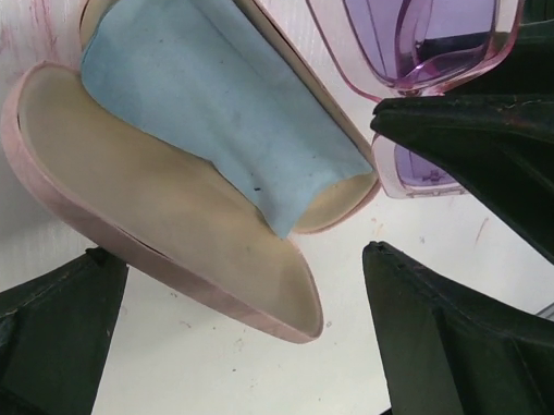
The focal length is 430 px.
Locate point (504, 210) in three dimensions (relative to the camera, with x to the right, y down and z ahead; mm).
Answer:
(71, 1, 135)

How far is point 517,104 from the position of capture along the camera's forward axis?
107mm

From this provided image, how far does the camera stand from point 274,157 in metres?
0.19

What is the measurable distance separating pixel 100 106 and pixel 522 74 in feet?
0.45

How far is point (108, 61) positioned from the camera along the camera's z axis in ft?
0.48

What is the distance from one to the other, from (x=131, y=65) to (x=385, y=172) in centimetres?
10.7

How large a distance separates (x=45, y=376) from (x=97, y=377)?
3.2 centimetres

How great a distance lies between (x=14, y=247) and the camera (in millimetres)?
155

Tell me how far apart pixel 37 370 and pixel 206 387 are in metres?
0.16

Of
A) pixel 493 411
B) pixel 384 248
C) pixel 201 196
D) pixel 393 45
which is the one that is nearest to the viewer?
pixel 493 411

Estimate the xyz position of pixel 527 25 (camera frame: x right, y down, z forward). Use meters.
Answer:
(0.068, -0.050, 0.116)

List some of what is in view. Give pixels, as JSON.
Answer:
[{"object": "light blue soft cloth", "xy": [209, 95]}]

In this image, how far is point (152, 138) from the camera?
16.5cm

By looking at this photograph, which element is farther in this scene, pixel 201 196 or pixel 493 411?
pixel 201 196

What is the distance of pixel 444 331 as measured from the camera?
0.286 feet

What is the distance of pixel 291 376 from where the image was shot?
282 mm

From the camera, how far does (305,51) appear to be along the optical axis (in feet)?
0.71

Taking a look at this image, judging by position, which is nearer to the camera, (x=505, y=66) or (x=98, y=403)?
(x=505, y=66)
